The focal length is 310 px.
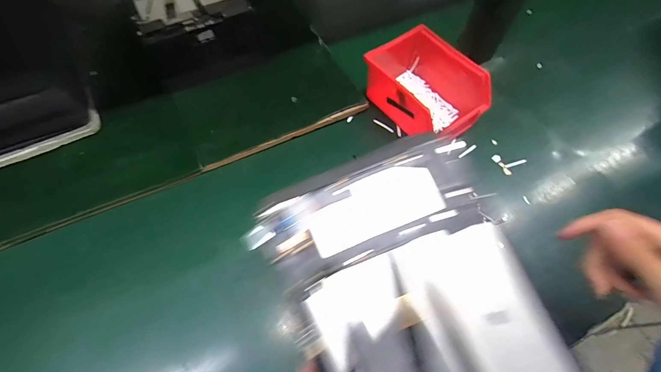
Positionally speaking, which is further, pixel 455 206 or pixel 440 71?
pixel 440 71

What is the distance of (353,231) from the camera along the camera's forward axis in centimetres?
21.9

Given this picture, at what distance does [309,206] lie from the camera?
0.714 ft

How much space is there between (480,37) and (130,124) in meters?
0.51

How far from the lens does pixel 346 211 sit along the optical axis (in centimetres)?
22.2

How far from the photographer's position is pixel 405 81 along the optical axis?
473mm

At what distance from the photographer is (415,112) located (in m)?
0.38

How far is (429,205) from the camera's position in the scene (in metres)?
0.22

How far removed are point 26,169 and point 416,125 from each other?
19.24 inches

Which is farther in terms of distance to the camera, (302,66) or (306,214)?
(302,66)

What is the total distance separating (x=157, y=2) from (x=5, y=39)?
17.7 centimetres

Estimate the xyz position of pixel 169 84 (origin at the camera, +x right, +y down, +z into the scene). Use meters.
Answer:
(-0.230, -0.145, 0.444)

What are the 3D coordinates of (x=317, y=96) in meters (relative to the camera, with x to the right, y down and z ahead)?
(-0.019, -0.126, 0.442)

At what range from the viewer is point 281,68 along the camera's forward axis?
0.47 metres

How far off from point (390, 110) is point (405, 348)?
31.2 cm

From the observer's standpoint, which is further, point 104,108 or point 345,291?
point 104,108

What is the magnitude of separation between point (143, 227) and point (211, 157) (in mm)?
150

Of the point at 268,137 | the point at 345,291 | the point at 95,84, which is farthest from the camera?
the point at 95,84

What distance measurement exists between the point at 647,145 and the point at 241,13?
62.8 centimetres

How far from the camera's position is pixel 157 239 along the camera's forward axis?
0.44 metres

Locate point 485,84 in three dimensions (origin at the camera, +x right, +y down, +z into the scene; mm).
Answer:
(197, -128, 396)

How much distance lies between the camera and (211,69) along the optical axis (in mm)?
445

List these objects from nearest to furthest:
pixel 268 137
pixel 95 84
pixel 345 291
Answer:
1. pixel 345 291
2. pixel 268 137
3. pixel 95 84
